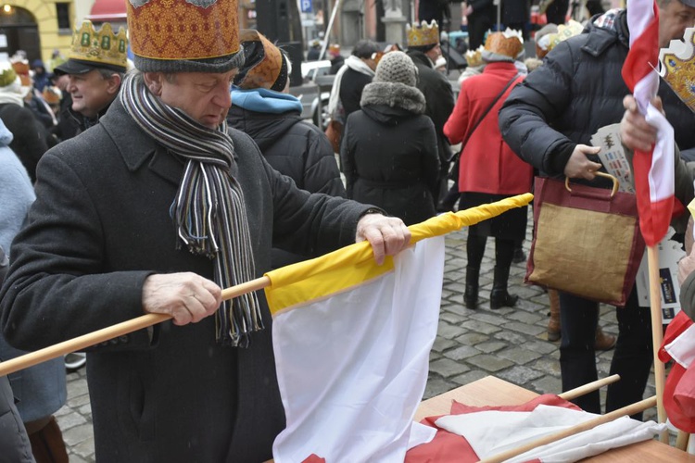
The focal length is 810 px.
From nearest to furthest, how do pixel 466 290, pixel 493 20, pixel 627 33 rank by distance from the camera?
1. pixel 627 33
2. pixel 466 290
3. pixel 493 20

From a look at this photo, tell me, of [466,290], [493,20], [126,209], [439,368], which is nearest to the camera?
[126,209]

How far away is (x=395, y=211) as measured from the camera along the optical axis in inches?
223

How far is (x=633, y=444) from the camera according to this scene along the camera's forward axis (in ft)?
7.69

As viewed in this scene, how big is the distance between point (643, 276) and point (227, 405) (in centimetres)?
190

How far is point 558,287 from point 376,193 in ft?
8.08

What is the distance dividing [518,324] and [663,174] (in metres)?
3.47

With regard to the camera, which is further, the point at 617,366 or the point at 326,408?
the point at 617,366

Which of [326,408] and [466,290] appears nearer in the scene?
[326,408]

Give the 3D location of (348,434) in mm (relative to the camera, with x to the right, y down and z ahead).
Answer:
(4, 557, 2219)

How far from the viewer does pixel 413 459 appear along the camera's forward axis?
2264 mm

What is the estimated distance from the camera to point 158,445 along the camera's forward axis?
2.13 meters

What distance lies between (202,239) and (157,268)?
0.15m

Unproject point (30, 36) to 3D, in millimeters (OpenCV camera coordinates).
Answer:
(-12202, -7499, 31141)

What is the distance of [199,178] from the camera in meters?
2.10

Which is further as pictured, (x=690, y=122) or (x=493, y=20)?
(x=493, y=20)

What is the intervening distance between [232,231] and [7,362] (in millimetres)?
701

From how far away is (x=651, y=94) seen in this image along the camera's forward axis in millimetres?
2408

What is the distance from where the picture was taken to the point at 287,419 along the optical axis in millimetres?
2229

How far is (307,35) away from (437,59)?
27717mm

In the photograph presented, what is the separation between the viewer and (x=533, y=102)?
11.4ft

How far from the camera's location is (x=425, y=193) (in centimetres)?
573

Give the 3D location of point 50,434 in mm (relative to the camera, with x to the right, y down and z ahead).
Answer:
(-1284, 879, 3502)
